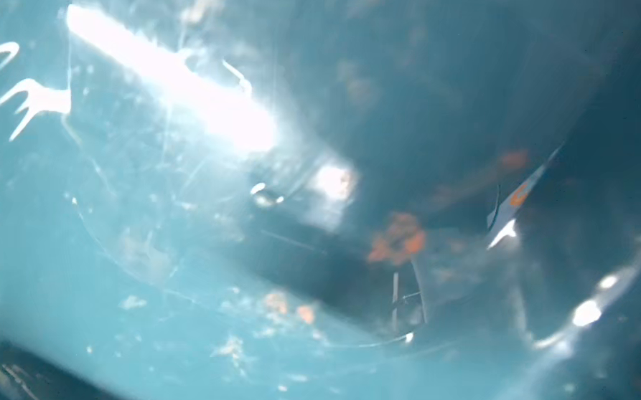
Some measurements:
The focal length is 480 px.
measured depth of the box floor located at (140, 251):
10.5 centimeters
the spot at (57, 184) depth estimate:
9.6 centimeters
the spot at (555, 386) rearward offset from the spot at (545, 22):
3.5 centimeters
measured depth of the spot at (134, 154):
9.1 centimeters
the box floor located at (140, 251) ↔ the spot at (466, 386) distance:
7.8 centimeters
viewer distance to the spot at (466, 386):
11.5 centimeters
